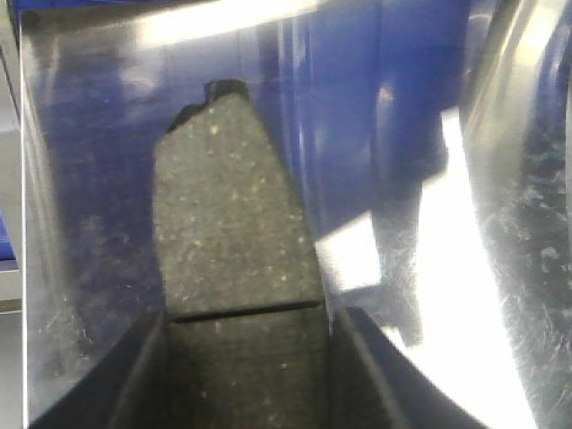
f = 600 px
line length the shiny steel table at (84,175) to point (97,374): 34 cm
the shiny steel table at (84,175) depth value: 41 cm
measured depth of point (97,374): 9 cm
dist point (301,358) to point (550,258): 33 cm
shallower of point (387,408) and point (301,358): Point (387,408)
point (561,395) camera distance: 32 cm
